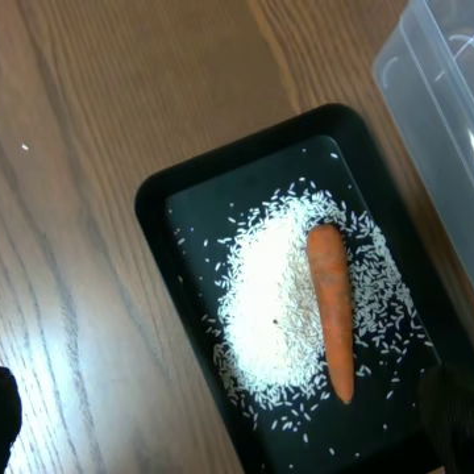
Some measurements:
the black tray seen at [219, 184] approach depth from the fingertips (cm):
26.6
Euclidean distance to the carrot seen at [327, 252] from fingertips (cm):
24.6
